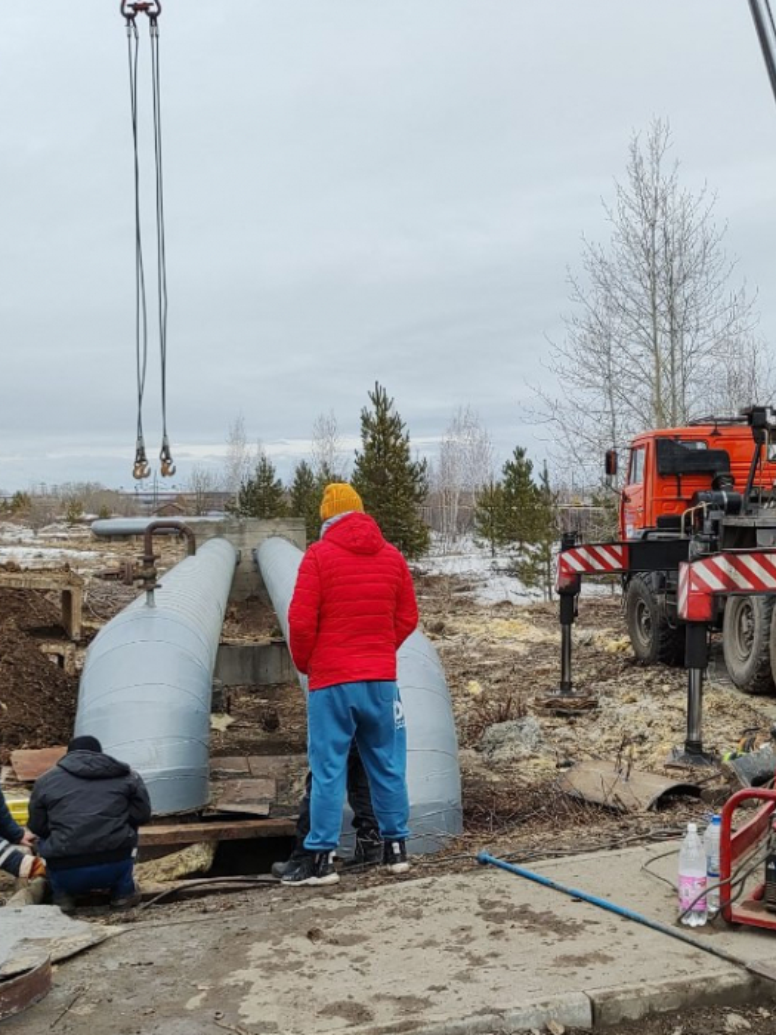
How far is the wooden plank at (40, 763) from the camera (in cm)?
768.8
